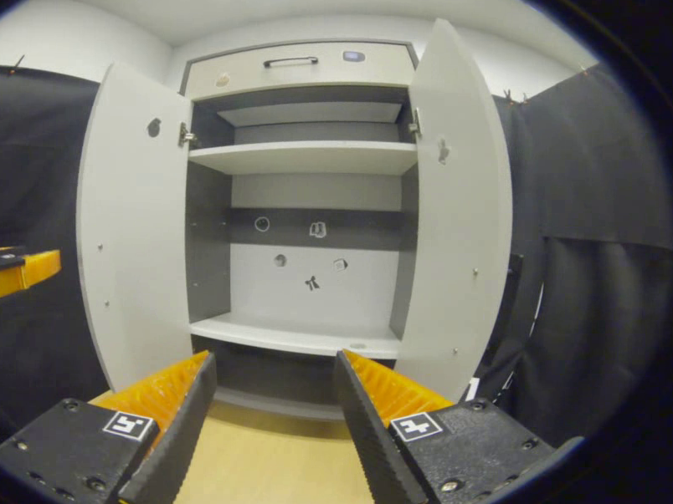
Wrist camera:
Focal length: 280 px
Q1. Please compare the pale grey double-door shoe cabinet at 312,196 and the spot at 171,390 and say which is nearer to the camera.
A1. The spot at 171,390

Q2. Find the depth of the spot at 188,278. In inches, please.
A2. 22.0 inches

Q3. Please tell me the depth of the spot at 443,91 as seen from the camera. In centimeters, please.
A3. 26.8 centimeters

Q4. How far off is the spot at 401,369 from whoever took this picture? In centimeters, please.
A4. 47.0 centimeters

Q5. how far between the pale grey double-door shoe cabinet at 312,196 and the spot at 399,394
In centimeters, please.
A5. 72.6 centimeters

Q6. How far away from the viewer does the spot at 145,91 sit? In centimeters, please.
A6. 31.9 centimeters

